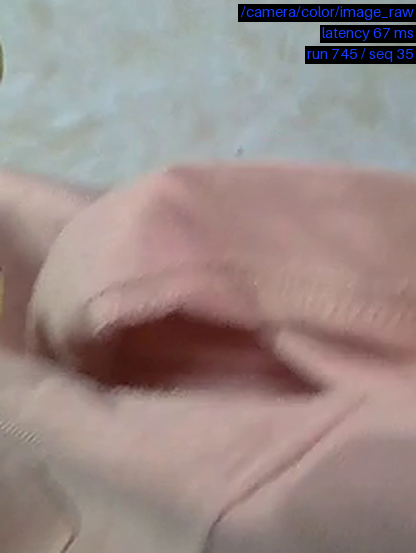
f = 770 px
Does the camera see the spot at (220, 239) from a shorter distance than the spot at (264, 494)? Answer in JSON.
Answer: {"result": false}
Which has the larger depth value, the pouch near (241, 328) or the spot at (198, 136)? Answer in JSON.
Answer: {"result": "spot at (198, 136)"}
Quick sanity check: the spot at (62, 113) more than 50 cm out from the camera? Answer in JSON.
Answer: {"result": false}
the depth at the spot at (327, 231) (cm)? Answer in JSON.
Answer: {"result_cm": 12.2}
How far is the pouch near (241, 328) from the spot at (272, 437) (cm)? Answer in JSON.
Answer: {"result_cm": 2.4}
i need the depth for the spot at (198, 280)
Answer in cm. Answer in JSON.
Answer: {"result_cm": 13.6}
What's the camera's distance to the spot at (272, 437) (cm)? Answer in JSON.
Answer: {"result_cm": 11.8}
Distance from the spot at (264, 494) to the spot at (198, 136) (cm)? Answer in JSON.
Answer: {"result_cm": 27.2}
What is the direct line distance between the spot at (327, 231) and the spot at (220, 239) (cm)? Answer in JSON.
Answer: {"result_cm": 2.1}
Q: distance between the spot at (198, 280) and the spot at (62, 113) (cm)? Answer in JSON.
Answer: {"result_cm": 22.3}
